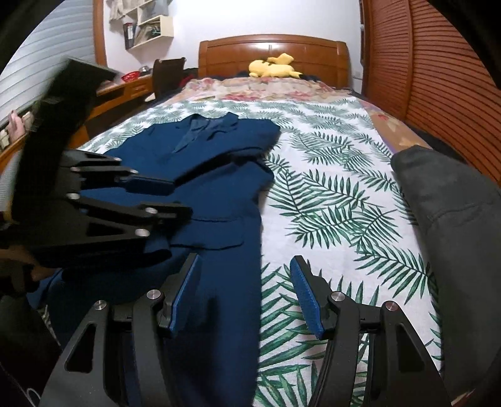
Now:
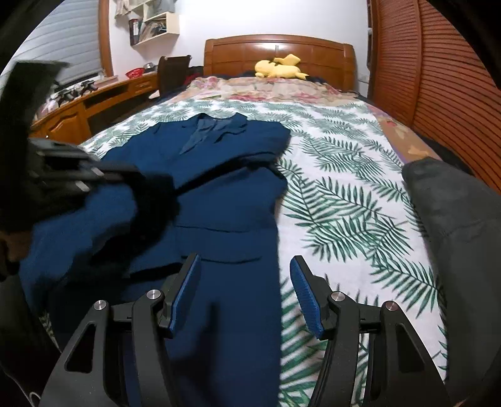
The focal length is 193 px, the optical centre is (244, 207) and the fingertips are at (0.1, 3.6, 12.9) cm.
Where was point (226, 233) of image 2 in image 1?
[213, 222]
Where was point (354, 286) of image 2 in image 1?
[337, 272]
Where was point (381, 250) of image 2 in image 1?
[366, 238]
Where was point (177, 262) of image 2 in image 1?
[164, 249]
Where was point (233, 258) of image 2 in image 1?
[218, 245]
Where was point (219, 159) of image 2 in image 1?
[209, 155]
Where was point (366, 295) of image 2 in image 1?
[350, 281]
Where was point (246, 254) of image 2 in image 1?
[230, 241]
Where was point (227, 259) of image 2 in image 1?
[212, 246]
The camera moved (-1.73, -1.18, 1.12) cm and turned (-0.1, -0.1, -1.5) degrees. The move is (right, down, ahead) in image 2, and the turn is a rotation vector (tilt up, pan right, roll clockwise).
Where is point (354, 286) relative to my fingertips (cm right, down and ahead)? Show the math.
In image 1: (337, 272)
Lens distortion: too large to triangulate
Depth by eye ≈ 15.4 cm
Right of the camera ≈ 10.7 cm
Down from the camera ≈ 7.7 cm
From the fingertips = (right, down, depth) − fingertips = (10.7, 7.7, 15.4) − (0.1, 3.6, 12.9) = (10.6, 4.1, 2.5) cm
Would the fingertips close on that exact spot? no
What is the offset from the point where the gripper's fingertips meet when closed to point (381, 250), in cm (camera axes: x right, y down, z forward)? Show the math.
In image 1: (366, 238)
Lens distortion: too large to triangulate
Depth by eye ≈ 18.2 cm
Right of the camera ≈ 16.1 cm
Down from the camera ≈ 5.1 cm
From the fingertips = (right, down, depth) − fingertips = (16.1, 5.1, 18.2) − (0.1, 3.6, 12.9) = (16.0, 1.5, 5.3) cm
Would the fingertips close on that exact spot? no
